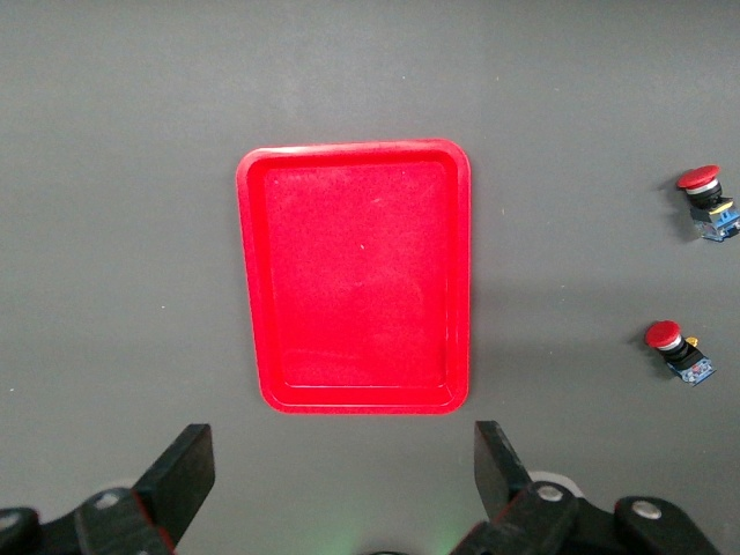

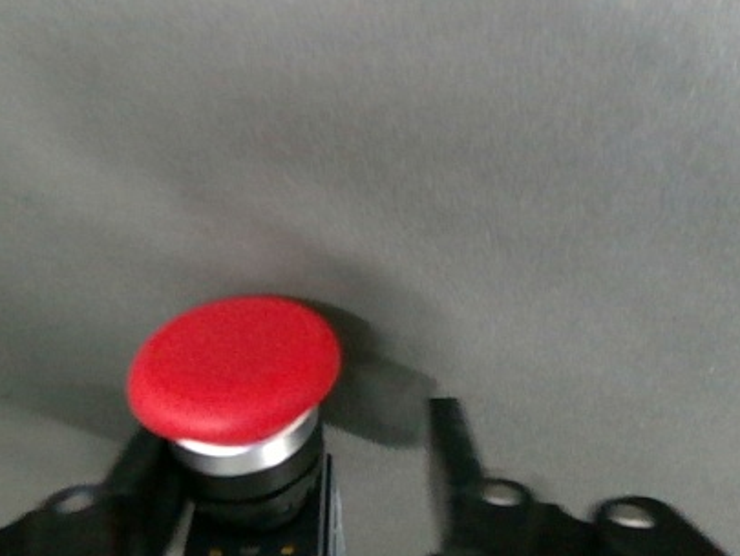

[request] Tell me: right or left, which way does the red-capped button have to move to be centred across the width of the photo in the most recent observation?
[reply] right
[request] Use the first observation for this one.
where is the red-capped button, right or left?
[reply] right
